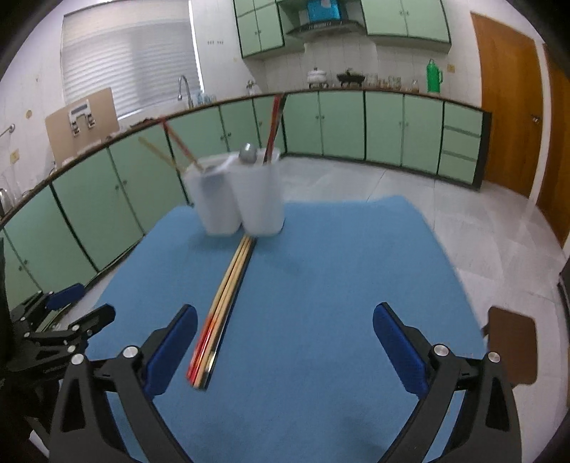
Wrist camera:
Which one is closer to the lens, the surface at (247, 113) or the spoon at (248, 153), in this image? The spoon at (248, 153).
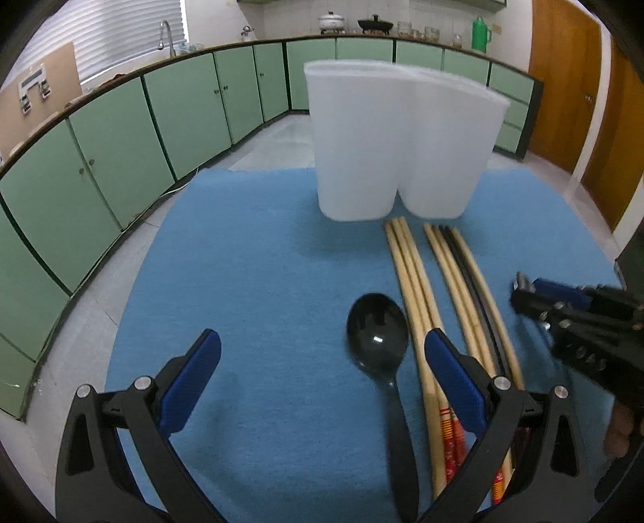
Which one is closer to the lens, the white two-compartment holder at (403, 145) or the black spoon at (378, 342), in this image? The black spoon.
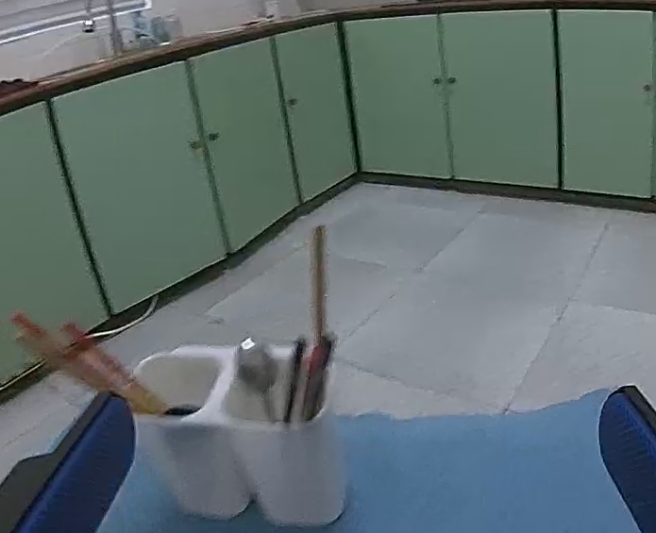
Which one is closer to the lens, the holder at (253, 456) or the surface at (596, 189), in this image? The holder at (253, 456).
